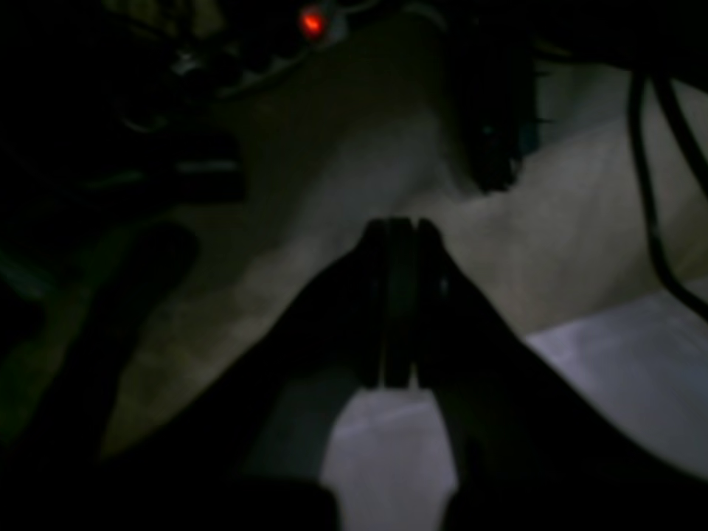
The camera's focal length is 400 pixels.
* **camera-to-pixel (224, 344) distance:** 1026 millimeters
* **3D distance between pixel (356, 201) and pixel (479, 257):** 358 millimeters
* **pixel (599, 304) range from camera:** 1156 millimeters
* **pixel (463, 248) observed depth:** 936 millimeters
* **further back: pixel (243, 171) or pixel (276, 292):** pixel (276, 292)
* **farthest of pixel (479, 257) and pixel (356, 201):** pixel (479, 257)
